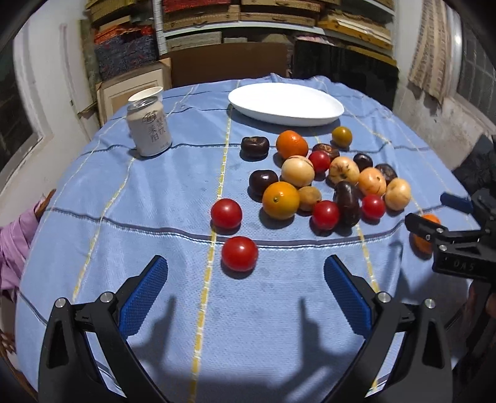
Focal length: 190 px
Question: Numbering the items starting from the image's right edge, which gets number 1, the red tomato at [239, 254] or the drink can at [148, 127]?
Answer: The red tomato

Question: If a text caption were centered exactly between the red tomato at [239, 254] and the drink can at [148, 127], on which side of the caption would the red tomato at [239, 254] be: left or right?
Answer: Right

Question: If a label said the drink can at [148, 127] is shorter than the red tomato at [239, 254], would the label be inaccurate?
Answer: Yes

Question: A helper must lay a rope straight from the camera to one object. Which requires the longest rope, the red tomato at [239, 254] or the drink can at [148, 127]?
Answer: The drink can

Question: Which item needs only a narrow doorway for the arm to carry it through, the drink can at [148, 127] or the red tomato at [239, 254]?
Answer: The red tomato

